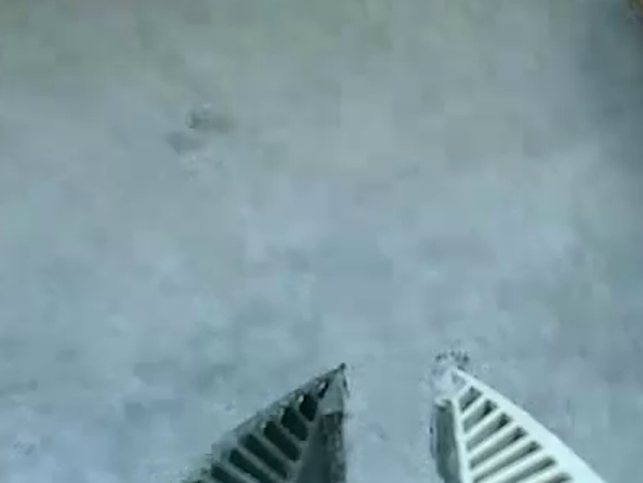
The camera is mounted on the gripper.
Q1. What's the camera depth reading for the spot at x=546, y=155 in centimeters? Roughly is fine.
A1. 24 cm.

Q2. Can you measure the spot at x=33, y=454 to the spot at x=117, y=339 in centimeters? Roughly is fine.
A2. 4 cm.

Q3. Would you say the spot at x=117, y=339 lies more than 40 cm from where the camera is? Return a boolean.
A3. False

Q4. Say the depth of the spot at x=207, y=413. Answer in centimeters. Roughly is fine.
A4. 22 cm.

